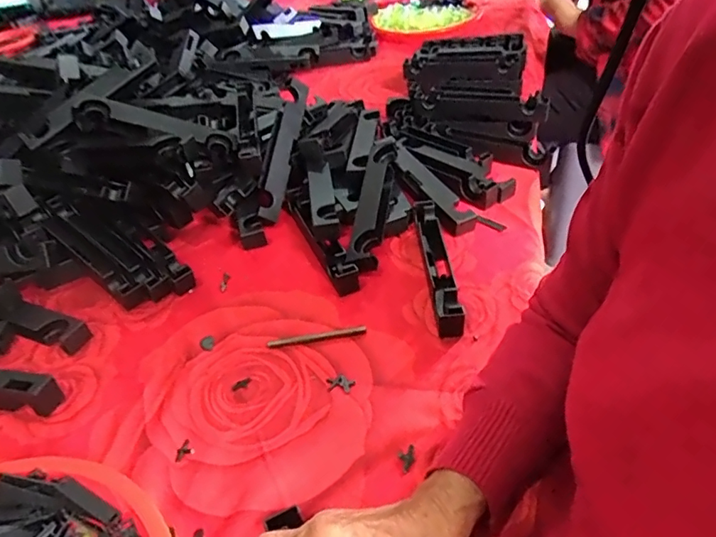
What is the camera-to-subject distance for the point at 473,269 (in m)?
0.577

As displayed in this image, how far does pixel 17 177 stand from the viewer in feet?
2.099

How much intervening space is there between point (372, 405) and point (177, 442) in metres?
0.163

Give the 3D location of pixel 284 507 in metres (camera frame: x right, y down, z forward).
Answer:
(-0.052, 0.169, 0.373)

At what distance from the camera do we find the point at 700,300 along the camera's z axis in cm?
19.9

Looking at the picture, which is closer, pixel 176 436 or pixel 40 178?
pixel 176 436

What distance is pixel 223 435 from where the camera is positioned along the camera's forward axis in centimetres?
43.6

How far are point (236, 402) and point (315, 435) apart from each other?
0.272ft

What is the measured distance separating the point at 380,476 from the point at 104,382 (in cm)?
28.3

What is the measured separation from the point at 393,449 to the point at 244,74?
0.863 m

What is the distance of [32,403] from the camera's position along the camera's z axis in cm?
46.7

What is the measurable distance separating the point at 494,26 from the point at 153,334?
1.038 meters

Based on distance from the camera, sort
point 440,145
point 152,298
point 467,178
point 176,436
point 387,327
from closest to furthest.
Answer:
1. point 176,436
2. point 387,327
3. point 152,298
4. point 467,178
5. point 440,145

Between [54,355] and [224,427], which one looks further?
[54,355]

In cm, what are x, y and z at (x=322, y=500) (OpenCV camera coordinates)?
(-2.5, 16.7, 37.9)

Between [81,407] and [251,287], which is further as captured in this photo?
[251,287]

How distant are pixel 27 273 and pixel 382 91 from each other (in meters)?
0.717

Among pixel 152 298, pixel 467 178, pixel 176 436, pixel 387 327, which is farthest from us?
pixel 467 178

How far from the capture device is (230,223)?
2.251 feet

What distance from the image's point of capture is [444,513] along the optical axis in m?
0.302

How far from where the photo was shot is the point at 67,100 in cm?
67.5

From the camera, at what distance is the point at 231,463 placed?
0.413 m

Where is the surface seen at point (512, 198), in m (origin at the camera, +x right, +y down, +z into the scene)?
(0.203, -0.092, 0.692)
